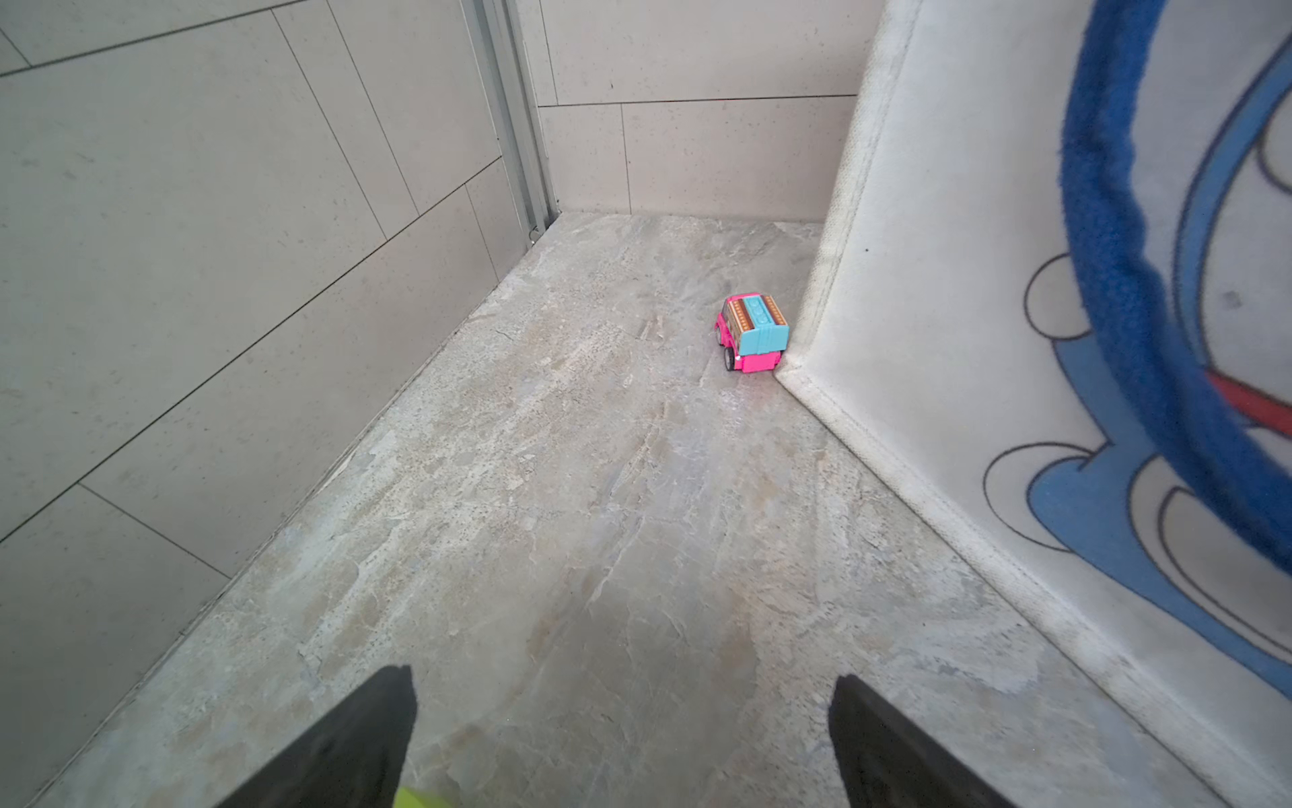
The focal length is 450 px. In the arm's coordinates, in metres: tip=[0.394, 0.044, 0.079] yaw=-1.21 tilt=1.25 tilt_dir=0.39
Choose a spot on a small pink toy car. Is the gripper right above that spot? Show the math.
Small pink toy car: pixel (751, 326)
Going straight down, the gripper lands at: (657, 751)
Gap right in the image ≈ 0.058 m
Gap up in the image ≈ 0.161 m
Image right, in the arm's axes = (cos(yaw), sin(yaw)) = (cos(-1.21), sin(-1.21)) = (0.353, -0.936)
Image up, in the arm's axes = (-sin(yaw), cos(yaw)) = (0.936, 0.353)
Move = gap right × image right + gap up × image up = 0.058 × (0.353, -0.936) + 0.161 × (0.936, 0.353) = (0.171, 0.003) m
New position = tip + move = (0.394, 0.044) + (0.171, 0.003) = (0.565, 0.047) m
Length of the move = √(0.171² + 0.003²) = 0.171 m
Lined up (within 0.02 m)? 0.171 ≥ 0.02, so no
